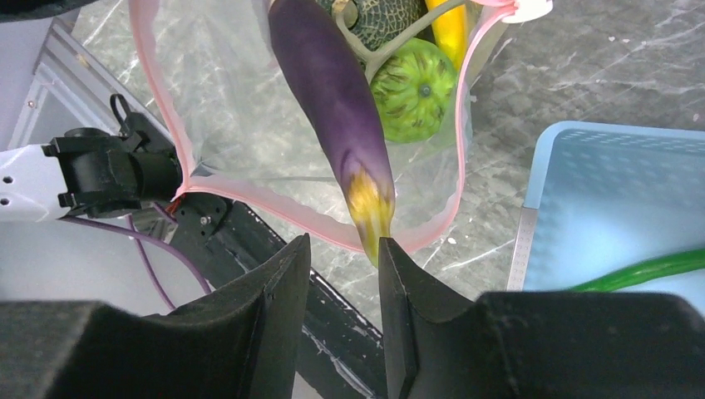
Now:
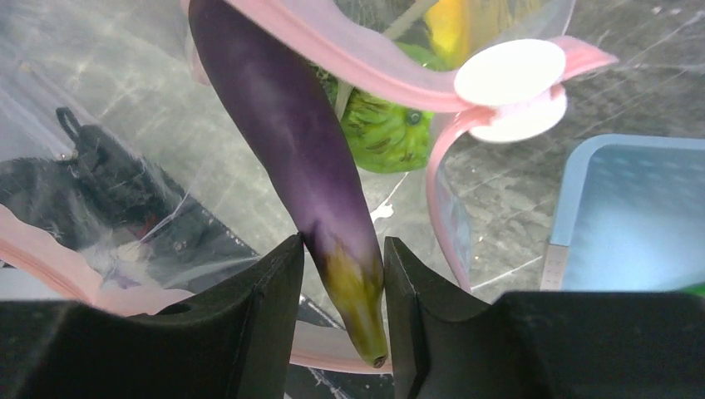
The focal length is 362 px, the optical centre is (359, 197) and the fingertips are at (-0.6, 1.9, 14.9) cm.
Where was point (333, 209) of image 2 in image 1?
[362, 143]
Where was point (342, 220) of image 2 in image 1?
[368, 152]
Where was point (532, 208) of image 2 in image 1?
[514, 194]
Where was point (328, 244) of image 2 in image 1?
[354, 166]
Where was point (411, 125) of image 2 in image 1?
[422, 97]
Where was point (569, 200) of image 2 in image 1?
[537, 174]
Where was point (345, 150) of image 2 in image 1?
[373, 106]
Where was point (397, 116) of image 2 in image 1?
[413, 87]
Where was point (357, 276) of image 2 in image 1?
[374, 191]
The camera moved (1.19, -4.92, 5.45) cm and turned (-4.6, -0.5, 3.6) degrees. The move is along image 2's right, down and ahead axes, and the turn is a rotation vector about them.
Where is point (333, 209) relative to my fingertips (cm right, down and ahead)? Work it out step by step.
Match in image 1: (362, 143)
Lens distortion: small
Without the rotation = (362, 143) rotated by (4.6, 0.5, -3.6) degrees = (361, 113)
Shift in y = 113 - 209 = -96 px
Pixels from centre = 113 - 197 = -84 px
Depth = (focal length · move down - pixels from centre · move ahead) / shift = (362 · (-4.92) - (-84) · 5.45) / (-96) = (-1781.04 - (-457.8)) / (-96) = -1323.24 / (-96) = 13.8 cm
Right of the camera = (x - centre x) · depth / focal length = (333 - 359) · 13.8 / 362 = -1.0 cm
Down from the camera = (y - centre y) · depth / focal length = (209 - 197) · 13.8 / 362 = 0.5 cm
From the fingertips = (right, down, depth) - fingertips = (-1.0, 0.5, 13.8) - (-0.6, 1.9, 14.9) = (-0.4, -1.4, -1.1) cm
Would the fingertips close on that exact spot? maybe
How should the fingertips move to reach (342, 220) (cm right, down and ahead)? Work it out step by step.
Match in image 1: (368, 152)
Lens distortion: small
Without the rotation = (368, 152) rotated by (4.6, 0.5, -3.6) degrees = (367, 122)
Shift in y = 122 - 220 = -98 px
Pixels from centre = 122 - 197 = -75 px
Depth = (focal length · move down - pixels from centre · move ahead) / shift = (362 · (-4.92) - (-75) · 5.45) / (-98) = (-1781.04 - (-408.75)) / (-98) = -1372.29 / (-98) = 14.0 cm
Right of the camera = (x - centre x) · depth / focal length = (342 - 359) · 14.0 / 362 = -0.7 cm
Down from the camera = (y - centre y) · depth / focal length = (220 - 197) · 14.0 / 362 = 0.9 cm
From the fingertips = (right, down, depth) - fingertips = (-0.7, 0.9, 14.0) - (-0.6, 1.9, 14.9) = (-0.1, -1.0, -0.9) cm
Would the fingertips close on that exact spot? maybe
